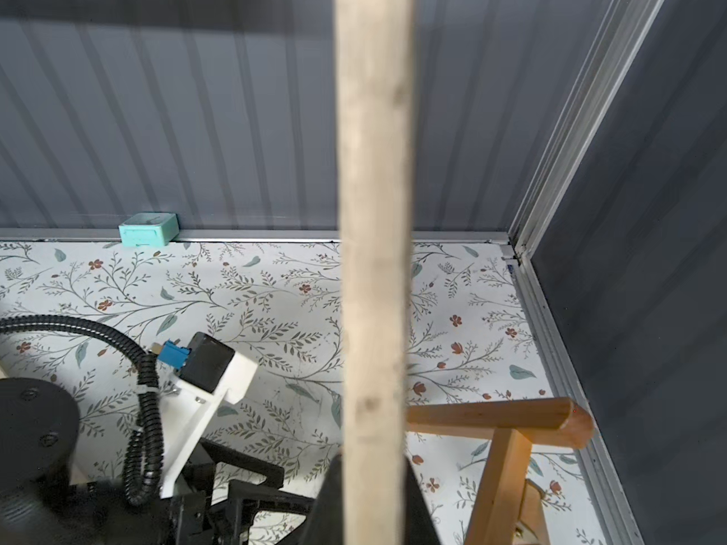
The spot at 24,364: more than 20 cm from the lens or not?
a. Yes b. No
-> a
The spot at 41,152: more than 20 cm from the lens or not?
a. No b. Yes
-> b
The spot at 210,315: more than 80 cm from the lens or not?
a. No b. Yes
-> a
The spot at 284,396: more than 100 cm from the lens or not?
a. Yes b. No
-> b
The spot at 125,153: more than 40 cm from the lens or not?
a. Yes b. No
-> a
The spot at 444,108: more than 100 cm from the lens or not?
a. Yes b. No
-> b
